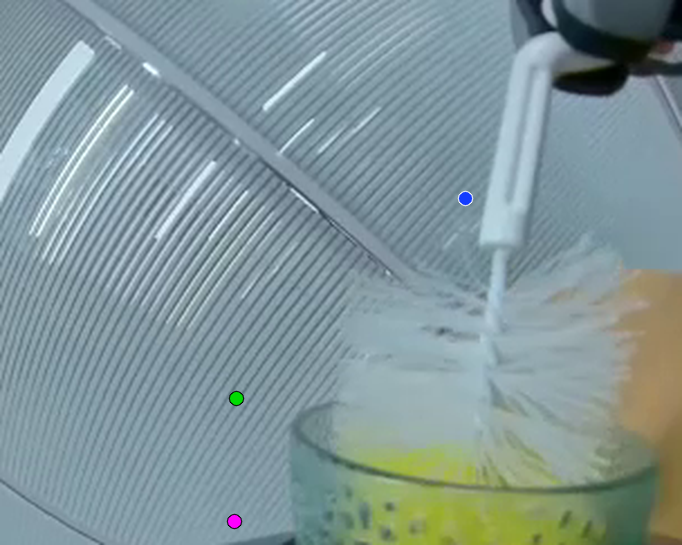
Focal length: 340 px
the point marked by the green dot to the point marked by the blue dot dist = 26 inches
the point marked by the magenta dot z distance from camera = 29 inches
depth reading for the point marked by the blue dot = 30 inches
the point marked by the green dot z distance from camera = 29 inches
